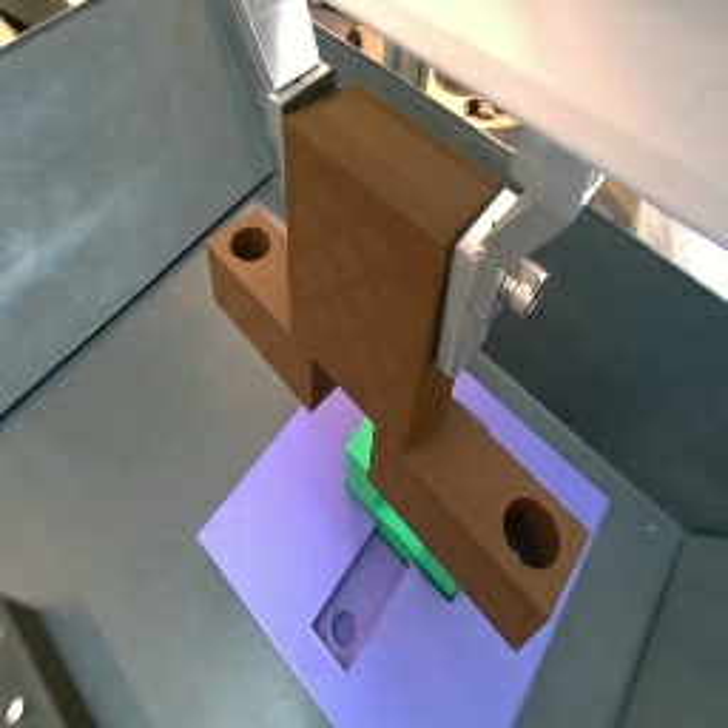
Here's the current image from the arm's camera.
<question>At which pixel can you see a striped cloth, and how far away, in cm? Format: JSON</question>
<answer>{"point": null, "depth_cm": null}</answer>
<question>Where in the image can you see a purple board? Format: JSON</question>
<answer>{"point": [288, 521]}</answer>
